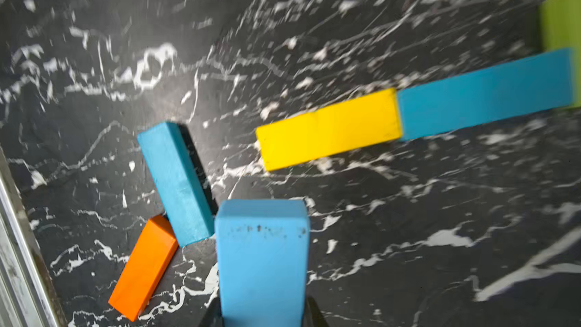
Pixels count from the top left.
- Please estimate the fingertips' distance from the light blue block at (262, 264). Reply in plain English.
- Measured at the fingertips, my distance to the light blue block at (262, 264) is 0.040 meters.
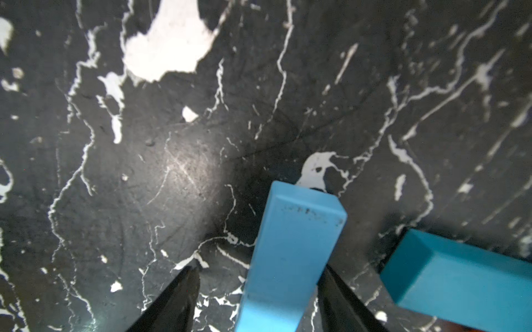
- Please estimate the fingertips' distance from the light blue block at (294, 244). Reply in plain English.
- Measured at the fingertips, my distance to the light blue block at (294, 244) is 0.035 meters.
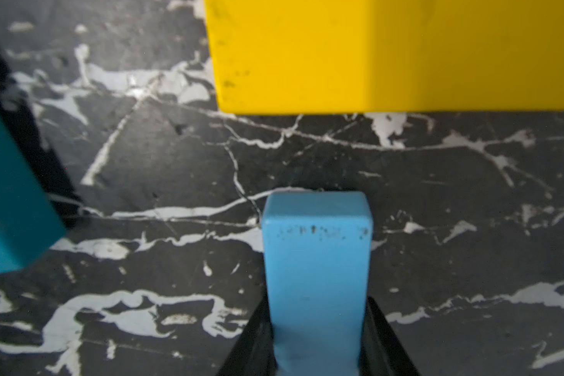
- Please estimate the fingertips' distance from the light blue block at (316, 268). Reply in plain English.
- Measured at the fingertips, my distance to the light blue block at (316, 268) is 0.036 meters.
